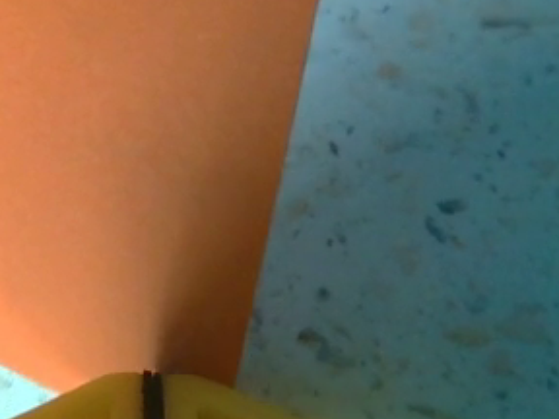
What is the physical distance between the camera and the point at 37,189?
9.0 cm

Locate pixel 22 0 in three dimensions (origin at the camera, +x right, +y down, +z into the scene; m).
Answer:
(-0.028, -0.023, 0.079)

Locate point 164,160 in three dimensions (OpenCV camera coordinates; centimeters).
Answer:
(-1.3, -0.5, 8.2)

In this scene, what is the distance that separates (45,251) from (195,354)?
22 mm

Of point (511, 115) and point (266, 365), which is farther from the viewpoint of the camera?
point (266, 365)

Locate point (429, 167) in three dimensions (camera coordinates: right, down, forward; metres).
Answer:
(0.014, -0.004, 0.074)

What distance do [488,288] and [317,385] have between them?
23 mm

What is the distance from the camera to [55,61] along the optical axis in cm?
8.1

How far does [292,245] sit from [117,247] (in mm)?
21

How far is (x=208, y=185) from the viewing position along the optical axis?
0.08 m

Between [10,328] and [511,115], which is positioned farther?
[10,328]

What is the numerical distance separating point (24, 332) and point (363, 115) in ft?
0.19

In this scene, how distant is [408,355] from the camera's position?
8.3 centimetres

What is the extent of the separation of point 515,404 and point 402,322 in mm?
13

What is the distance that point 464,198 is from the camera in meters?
0.07

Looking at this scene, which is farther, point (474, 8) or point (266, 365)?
point (266, 365)

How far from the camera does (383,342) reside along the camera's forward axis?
8.4 centimetres

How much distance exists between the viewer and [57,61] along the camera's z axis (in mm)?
81

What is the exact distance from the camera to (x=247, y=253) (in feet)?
0.28

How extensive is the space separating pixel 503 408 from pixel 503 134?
0.03 meters

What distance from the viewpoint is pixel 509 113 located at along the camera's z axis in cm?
6.9
